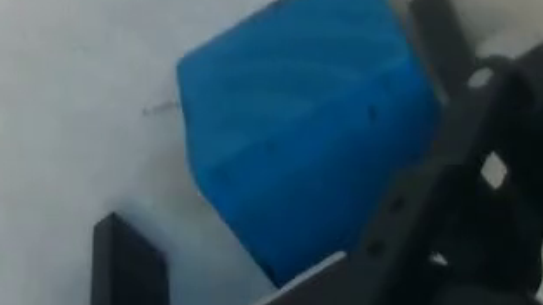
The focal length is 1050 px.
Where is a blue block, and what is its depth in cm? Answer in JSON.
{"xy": [307, 103], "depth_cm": 20.9}
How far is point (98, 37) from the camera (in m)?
0.246
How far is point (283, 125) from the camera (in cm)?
20.9
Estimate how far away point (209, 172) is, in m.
0.214
